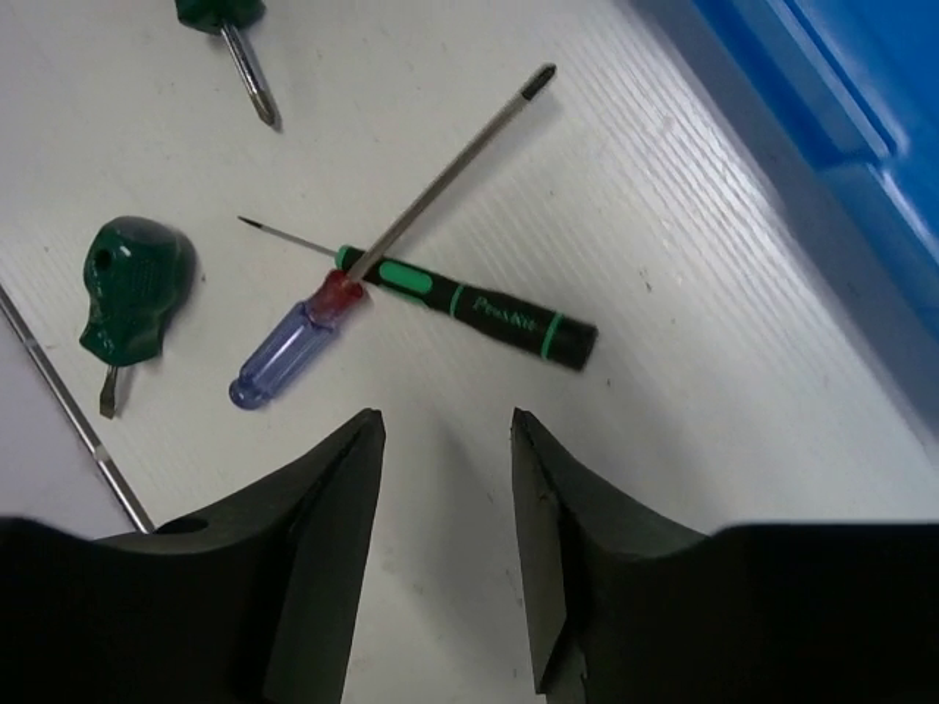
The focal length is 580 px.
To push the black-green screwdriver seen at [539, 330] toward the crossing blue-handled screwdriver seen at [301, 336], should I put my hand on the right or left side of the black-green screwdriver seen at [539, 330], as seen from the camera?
right

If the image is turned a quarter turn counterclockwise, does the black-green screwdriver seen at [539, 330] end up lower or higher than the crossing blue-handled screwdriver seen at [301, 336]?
higher

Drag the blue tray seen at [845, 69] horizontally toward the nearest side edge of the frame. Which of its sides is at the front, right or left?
right

